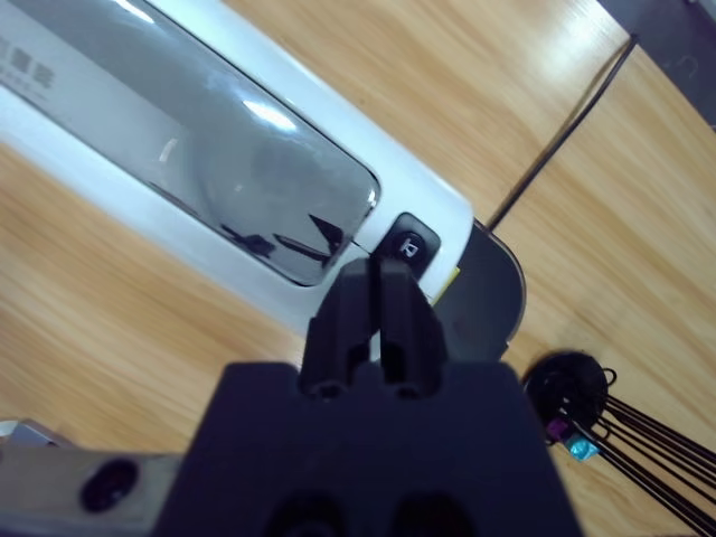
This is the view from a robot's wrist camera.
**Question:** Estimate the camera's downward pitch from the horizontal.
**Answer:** 83°

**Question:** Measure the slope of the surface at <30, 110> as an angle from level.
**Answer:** 34°

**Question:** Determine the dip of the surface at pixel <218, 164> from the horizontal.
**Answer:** 2°

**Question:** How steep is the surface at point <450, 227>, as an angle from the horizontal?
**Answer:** 30°

